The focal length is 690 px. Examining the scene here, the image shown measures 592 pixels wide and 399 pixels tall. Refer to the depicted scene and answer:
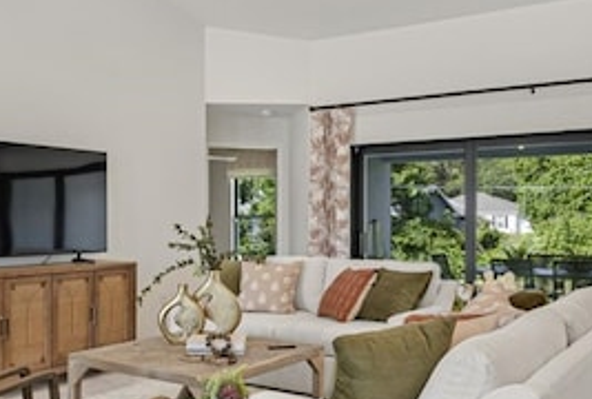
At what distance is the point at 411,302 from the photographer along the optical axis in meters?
5.12

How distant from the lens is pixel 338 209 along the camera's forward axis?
6962 mm

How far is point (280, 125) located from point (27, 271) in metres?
3.66

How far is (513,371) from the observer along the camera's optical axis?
213 cm

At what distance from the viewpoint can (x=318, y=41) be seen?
7209 millimetres

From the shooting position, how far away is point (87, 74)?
578 centimetres

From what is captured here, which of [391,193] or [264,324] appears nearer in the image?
[264,324]

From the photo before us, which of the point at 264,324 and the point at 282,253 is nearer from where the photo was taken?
the point at 264,324

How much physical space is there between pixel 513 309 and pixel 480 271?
3340 millimetres

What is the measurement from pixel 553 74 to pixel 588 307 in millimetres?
3281

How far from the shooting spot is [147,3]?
6304 millimetres

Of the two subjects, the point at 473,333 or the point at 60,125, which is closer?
the point at 473,333

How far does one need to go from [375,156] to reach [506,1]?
190 centimetres

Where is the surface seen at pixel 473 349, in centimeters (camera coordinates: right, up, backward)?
(54, -46, -211)

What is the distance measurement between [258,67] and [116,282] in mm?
2763

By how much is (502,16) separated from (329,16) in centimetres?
155

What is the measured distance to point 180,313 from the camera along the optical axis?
386cm

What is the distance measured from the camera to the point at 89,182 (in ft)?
18.3

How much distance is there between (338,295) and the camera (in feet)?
17.2

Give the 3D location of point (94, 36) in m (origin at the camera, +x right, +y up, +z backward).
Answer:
(-1.69, 1.35, -5.83)

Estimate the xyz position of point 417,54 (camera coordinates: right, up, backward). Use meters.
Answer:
(1.15, 1.36, -6.65)

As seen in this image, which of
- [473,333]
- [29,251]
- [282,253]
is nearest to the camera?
[473,333]

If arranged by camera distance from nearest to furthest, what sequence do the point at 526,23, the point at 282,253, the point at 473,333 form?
1. the point at 473,333
2. the point at 526,23
3. the point at 282,253
